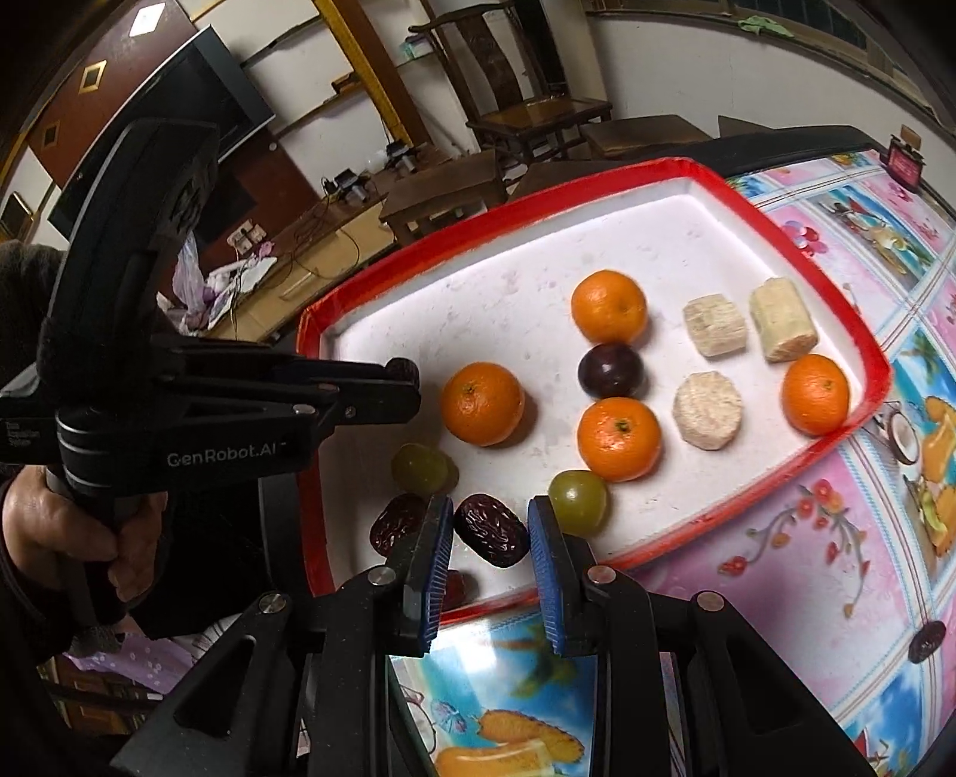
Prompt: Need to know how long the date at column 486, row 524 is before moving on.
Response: roughly 2.8 cm

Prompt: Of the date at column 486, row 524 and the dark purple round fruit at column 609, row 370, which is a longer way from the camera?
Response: the dark purple round fruit

